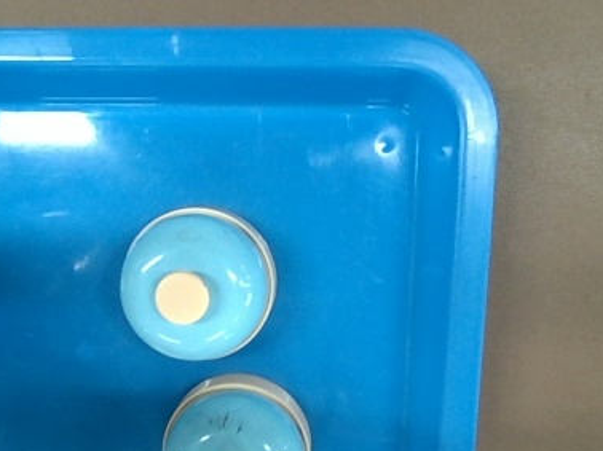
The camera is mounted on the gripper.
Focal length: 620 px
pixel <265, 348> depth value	0.267 m.
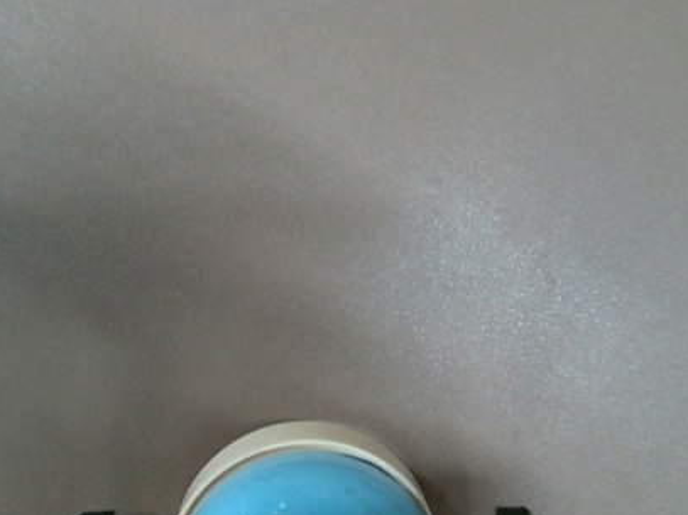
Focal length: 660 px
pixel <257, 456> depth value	0.143 m.
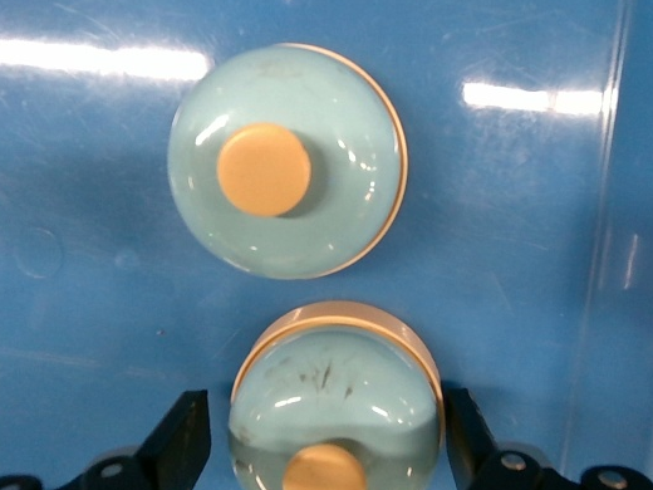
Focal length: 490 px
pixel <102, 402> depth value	0.169 m.
